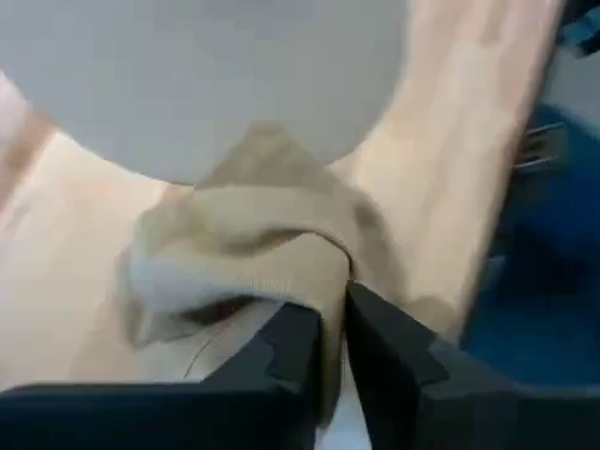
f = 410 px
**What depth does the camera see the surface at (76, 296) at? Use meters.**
0.286

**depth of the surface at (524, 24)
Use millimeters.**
430

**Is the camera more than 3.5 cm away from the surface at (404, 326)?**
Yes.

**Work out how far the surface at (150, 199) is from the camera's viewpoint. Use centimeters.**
30.6

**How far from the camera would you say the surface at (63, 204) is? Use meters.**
0.289

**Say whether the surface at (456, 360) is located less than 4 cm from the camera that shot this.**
No.

